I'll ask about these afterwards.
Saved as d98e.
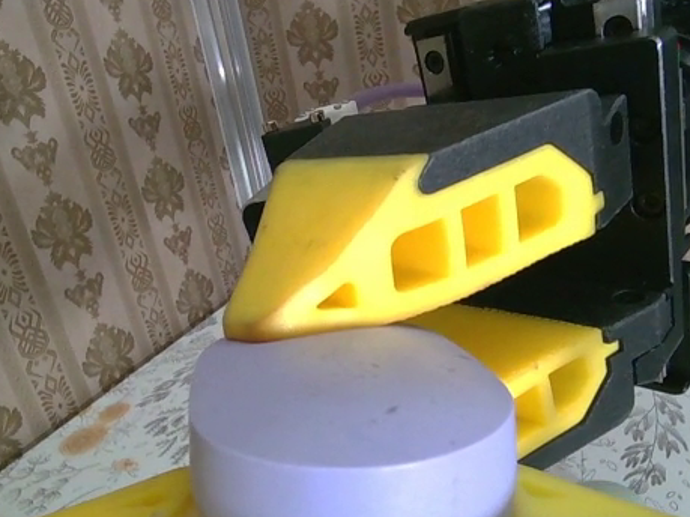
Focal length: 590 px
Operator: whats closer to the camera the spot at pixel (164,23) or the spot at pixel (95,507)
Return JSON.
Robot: {"result": "spot at pixel (95,507)"}
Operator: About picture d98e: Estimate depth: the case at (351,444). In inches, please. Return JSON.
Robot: {"result_in": 2.3}
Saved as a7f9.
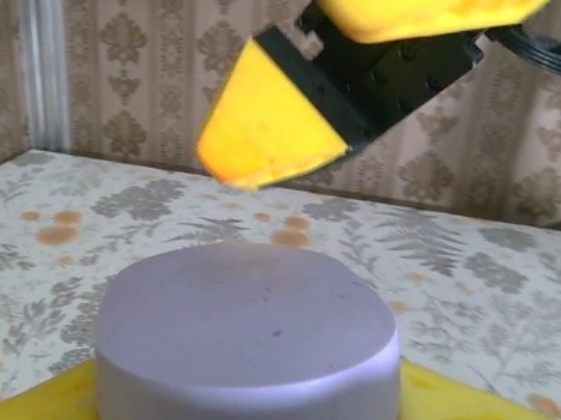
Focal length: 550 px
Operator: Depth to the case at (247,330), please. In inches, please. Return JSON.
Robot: {"result_in": 2.5}
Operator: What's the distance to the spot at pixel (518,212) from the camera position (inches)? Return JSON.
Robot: {"result_in": 28.3}
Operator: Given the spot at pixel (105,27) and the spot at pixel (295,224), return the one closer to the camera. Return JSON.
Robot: {"result": "spot at pixel (295,224)"}
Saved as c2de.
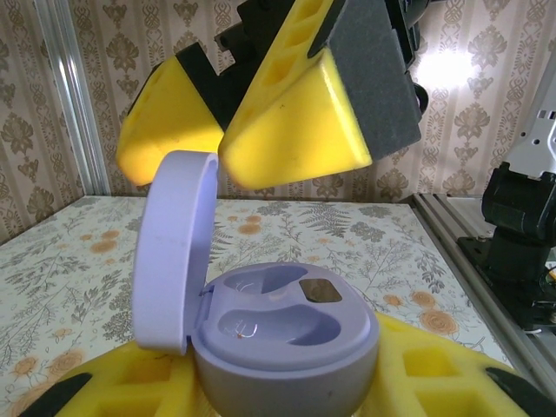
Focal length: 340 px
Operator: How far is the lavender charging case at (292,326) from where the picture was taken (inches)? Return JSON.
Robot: {"result_in": 2.8}
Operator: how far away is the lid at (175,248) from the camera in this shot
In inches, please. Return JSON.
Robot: {"result_in": 2.1}
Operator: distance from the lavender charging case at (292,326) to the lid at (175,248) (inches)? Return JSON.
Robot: {"result_in": 1.2}
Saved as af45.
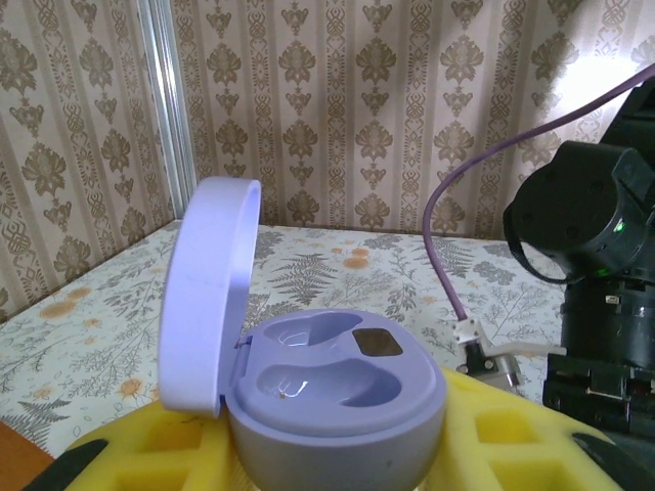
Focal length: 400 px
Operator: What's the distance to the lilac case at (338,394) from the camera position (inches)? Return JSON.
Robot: {"result_in": 2.8}
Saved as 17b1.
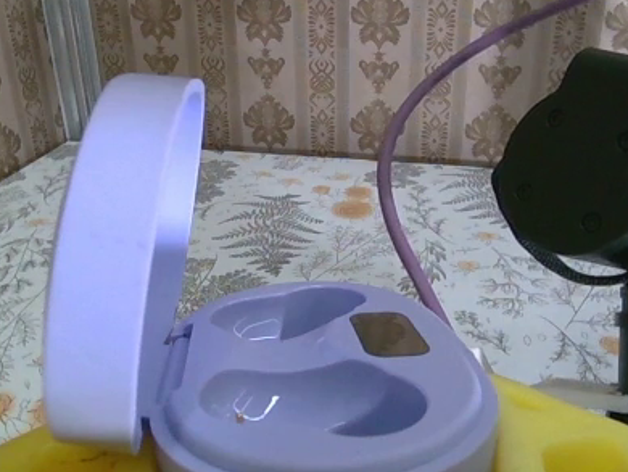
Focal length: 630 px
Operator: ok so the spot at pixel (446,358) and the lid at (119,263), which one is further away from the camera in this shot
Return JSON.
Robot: {"result": "spot at pixel (446,358)"}
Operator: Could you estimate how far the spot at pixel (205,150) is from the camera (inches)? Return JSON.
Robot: {"result_in": 32.0}
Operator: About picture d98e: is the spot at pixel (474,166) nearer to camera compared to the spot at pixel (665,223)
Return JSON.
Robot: {"result": true}
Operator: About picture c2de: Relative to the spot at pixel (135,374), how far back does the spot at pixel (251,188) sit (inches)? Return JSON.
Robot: {"result_in": 1.2}
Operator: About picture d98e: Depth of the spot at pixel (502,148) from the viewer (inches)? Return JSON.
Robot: {"result_in": 3.6}
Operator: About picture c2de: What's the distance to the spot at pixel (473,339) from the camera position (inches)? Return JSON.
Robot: {"result_in": 14.0}
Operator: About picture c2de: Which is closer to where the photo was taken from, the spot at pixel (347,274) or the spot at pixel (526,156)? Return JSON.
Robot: {"result": "spot at pixel (526,156)"}
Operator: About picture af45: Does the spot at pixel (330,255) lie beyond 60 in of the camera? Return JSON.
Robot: {"result": false}
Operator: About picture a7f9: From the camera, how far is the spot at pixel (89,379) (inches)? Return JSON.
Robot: {"result_in": 3.1}
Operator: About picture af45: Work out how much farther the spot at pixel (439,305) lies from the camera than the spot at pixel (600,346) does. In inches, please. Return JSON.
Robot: {"result_in": 10.1}
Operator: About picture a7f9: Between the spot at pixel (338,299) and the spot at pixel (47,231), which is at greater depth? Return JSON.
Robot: {"result": "spot at pixel (47,231)"}
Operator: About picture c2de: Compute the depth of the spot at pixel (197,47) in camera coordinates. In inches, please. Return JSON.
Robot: {"result_in": 6.7}
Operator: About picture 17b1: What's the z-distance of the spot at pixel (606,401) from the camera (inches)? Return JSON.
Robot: {"result_in": 9.7}
